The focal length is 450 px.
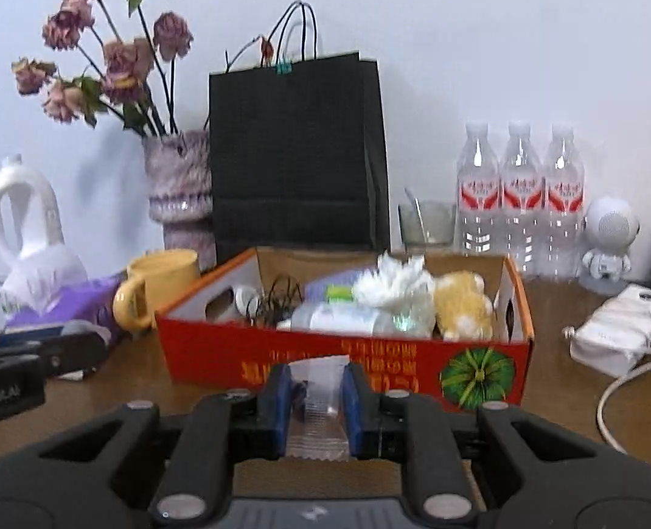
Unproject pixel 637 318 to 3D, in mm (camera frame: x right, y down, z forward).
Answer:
(328, 55, 391)

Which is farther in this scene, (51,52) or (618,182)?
(51,52)

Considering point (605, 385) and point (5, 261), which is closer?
point (605, 385)

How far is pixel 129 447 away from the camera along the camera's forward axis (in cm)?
6.9

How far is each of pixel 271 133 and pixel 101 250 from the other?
0.591 metres

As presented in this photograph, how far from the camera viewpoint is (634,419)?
0.978 ft

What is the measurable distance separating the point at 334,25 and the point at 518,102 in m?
0.309

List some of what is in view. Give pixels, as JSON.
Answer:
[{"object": "small clear packet", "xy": [316, 406]}]

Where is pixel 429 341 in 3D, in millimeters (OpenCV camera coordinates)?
(77, 56, 325)

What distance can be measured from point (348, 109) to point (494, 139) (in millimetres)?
227

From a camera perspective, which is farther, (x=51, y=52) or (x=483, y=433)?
(x=51, y=52)

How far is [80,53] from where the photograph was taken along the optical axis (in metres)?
0.816

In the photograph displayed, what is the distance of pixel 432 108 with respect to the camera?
2.111ft

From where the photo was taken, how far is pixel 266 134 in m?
0.634

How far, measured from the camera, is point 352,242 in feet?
2.056

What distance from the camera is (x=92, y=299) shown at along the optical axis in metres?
0.457

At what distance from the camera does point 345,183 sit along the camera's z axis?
606 millimetres

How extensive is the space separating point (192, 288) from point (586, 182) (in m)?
0.568
